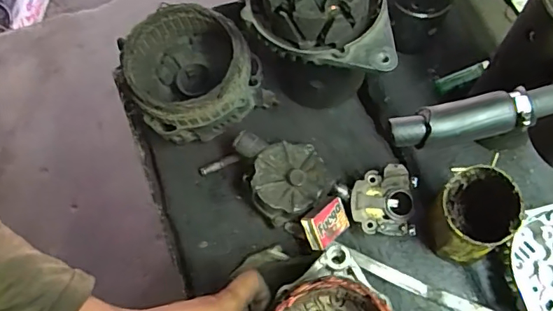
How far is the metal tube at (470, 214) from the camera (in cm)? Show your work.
Endpoints: (476, 165), (476, 261)
Real span: about 9.6 cm
Apparent span = 261 - 165 = 96 px
Focal length: about 480 px
Depth = focal length * real span / apparent span = 480 * 9.6 / 96 = 48.0 cm
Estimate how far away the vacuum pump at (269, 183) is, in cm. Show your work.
Endpoints: (233, 140), (318, 200)
Real span: about 11.7 cm
Apparent span = sqrt((318 - 233)^2 + (200 - 140)^2) = 104 px
Depth = focal length * real span / apparent span = 480 * 11.7 / 104 = 54.0 cm
